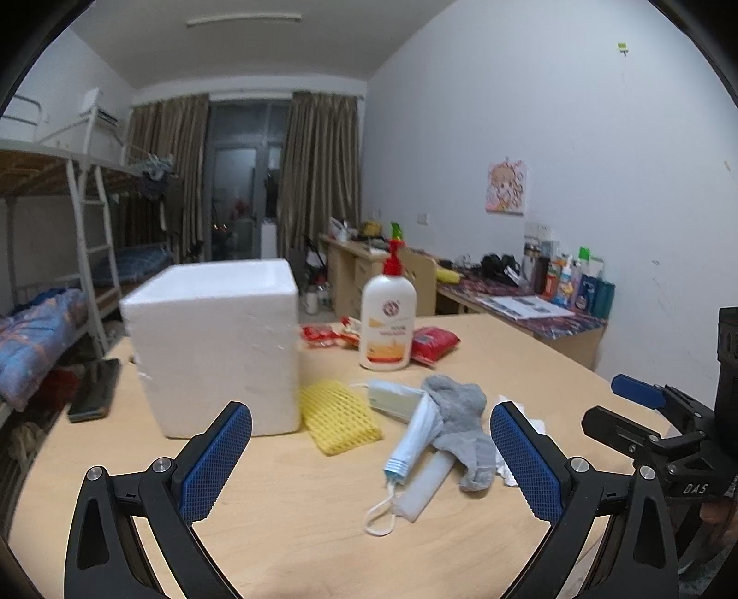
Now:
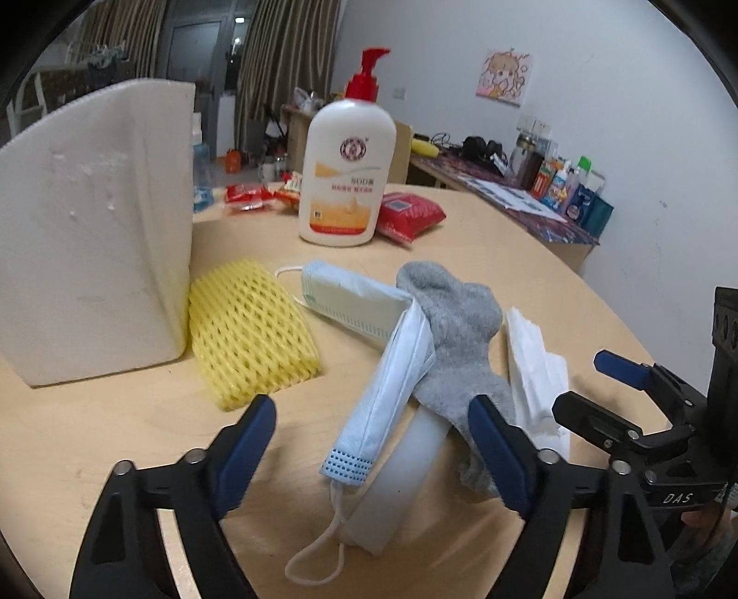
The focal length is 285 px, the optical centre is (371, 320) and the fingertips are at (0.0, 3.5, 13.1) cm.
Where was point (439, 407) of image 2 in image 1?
[447, 448]
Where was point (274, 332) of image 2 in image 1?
[355, 416]
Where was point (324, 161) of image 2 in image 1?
[373, 317]
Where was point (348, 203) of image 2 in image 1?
[390, 343]
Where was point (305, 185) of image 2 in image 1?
[363, 333]
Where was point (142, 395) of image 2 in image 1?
[272, 448]
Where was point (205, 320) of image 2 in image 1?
[314, 409]
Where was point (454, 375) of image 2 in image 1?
[456, 434]
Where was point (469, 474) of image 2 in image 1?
[468, 479]
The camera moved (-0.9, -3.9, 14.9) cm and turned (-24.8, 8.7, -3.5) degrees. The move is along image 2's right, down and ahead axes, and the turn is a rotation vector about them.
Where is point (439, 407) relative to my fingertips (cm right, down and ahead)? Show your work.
In image 1: (447, 448)
Lens distortion: too large to triangulate
Depth by eye ≈ 14.5 cm
Right of the camera ≈ 3.7 cm
Down from the camera ≈ 4.7 cm
Offset = (right, down, depth) - fingertips = (3.7, 4.7, 14.5) - (0.0, 3.5, 13.1) = (3.7, 1.2, 1.4) cm
Between the fingers? maybe
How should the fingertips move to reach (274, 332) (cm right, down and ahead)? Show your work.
In image 1: (355, 416)
Lens distortion: too large to triangulate
Depth by eye ≈ 15.8 cm
Right of the camera ≈ -5.6 cm
Down from the camera ≈ 0.7 cm
Offset = (right, down, depth) - fingertips = (-5.6, 0.7, 15.8) - (0.0, 3.5, 13.1) = (-5.6, -2.8, 2.7) cm
Between the fingers? no
